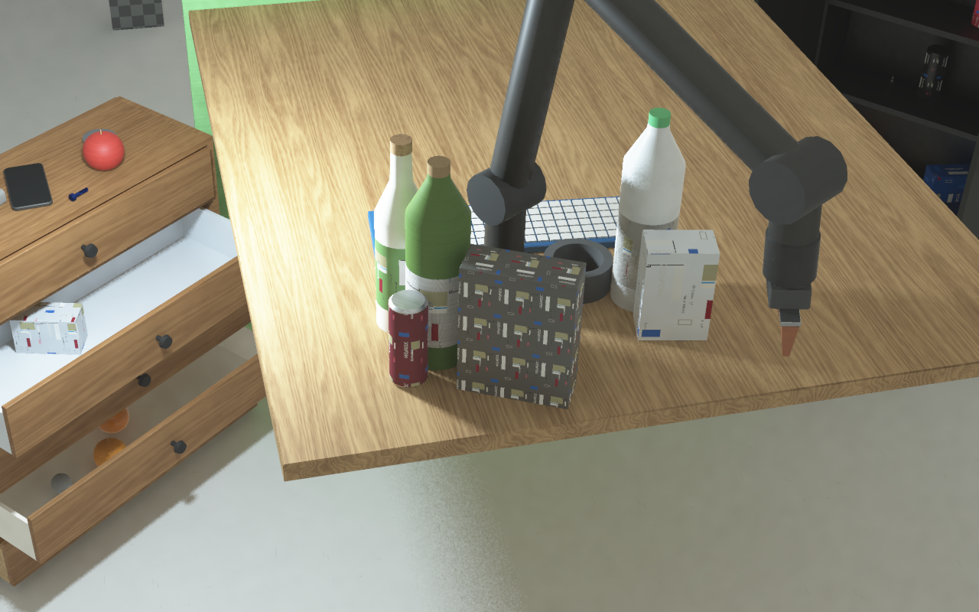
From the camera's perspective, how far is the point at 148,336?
2.74m

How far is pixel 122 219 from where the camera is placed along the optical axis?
2.83 meters

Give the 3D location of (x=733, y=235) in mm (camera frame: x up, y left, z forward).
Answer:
(113, -392, 2325)

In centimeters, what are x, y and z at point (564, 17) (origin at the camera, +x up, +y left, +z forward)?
(36.0, -9.4, 181.5)

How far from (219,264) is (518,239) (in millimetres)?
1174

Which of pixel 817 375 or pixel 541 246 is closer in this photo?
pixel 817 375

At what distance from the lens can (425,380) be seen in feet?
6.56

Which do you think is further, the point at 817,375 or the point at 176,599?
the point at 176,599

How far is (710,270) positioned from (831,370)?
226 mm

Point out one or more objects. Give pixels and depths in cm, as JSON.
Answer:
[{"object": "bottle", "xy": [437, 256], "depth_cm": 191.1}]

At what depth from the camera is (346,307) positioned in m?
2.14

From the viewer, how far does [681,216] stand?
93.16 inches

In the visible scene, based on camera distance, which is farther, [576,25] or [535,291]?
[576,25]

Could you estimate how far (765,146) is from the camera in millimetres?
1626

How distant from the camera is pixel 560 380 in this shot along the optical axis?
1.94 metres

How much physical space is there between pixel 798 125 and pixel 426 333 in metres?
1.00

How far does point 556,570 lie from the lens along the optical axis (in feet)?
9.68

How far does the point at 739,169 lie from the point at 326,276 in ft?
2.50
